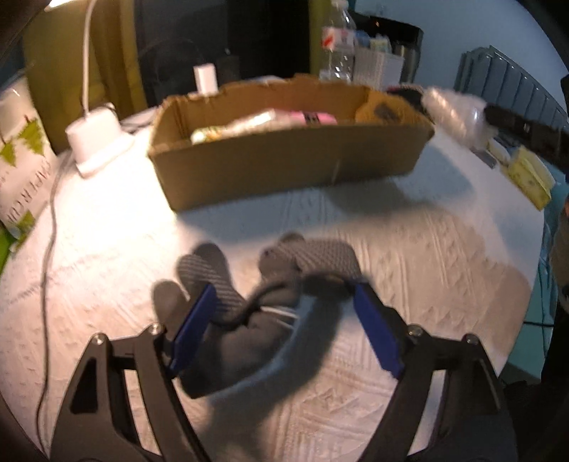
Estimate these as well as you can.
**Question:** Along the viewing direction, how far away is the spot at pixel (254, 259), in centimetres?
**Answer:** 15.0 cm

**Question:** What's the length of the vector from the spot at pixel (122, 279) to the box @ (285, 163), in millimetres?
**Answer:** 156 mm

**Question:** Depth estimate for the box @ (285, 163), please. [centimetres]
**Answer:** 15.9 cm

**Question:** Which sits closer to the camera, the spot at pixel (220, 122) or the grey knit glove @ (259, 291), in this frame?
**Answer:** the grey knit glove @ (259, 291)

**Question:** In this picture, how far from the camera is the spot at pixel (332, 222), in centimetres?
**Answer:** 17.3 cm

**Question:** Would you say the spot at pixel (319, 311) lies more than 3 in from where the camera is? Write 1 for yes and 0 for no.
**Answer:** 1

